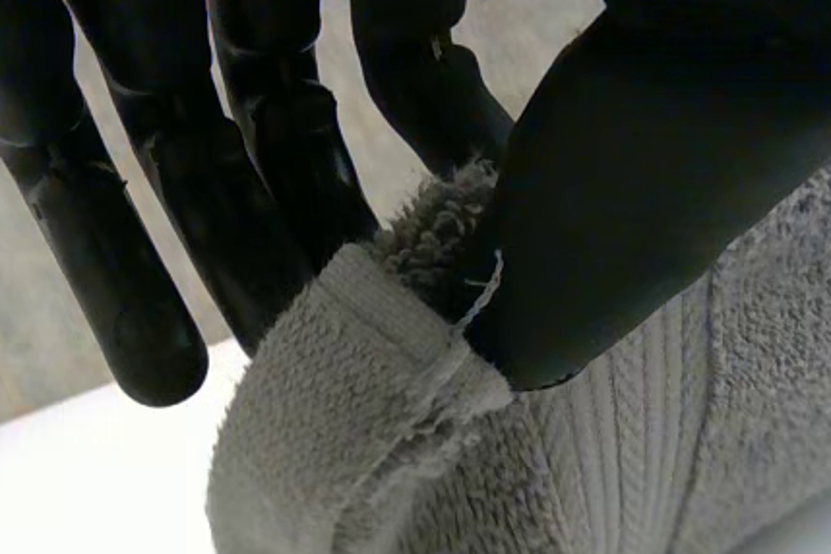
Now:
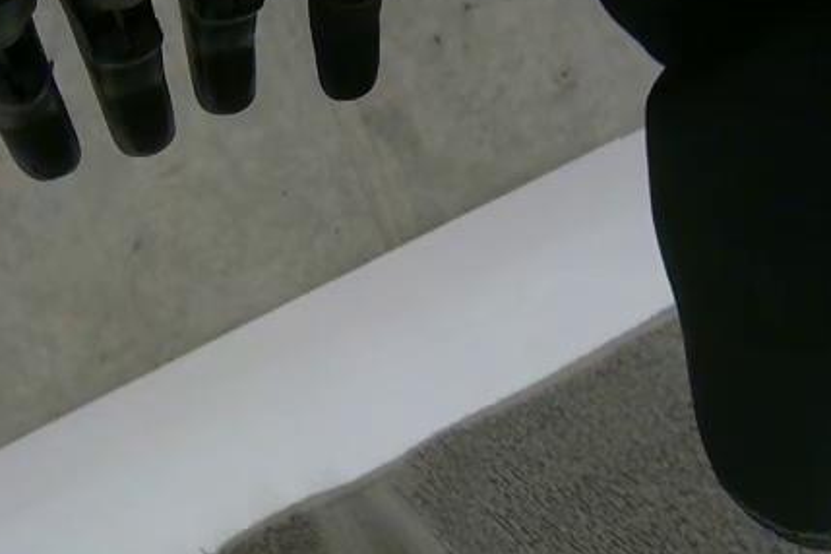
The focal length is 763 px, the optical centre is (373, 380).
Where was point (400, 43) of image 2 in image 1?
[543, 34]
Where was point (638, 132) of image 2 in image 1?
hidden
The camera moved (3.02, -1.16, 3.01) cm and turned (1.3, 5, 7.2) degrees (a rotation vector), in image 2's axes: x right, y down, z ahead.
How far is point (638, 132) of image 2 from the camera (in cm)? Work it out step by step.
Match in image 1: hidden, so can't triangulate
Depth ≈ 75.7 cm
